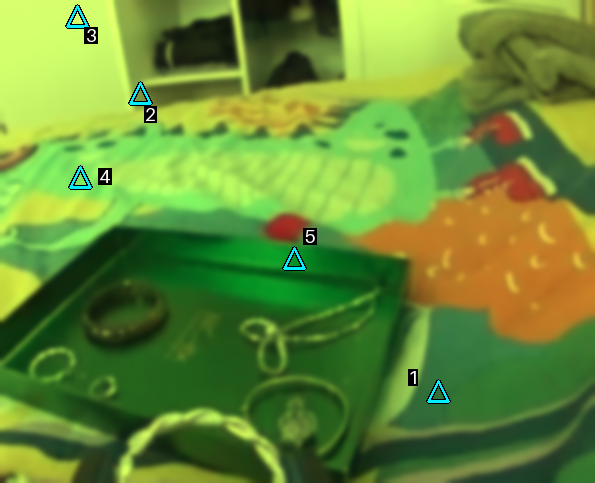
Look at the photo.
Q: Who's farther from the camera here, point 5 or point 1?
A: Point 5.
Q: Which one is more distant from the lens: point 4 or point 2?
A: Point 2.
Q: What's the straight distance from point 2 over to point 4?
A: About 40.9 inches.
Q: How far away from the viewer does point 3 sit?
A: About 81.7 inches.
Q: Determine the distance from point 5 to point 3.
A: About 84.6 inches.
